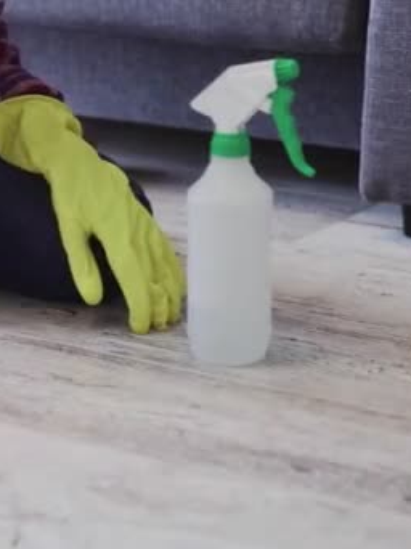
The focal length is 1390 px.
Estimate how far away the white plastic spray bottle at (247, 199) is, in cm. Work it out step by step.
Endpoints: (255, 60), (244, 365)
Actual span: about 25.0 cm
Apparent span = sqrt((255 - 244)^2 + (365 - 60)^2) = 305 px
Depth = focal length * actual span / apparent span = 1390 * 25.0 / 305 = 113.9 cm
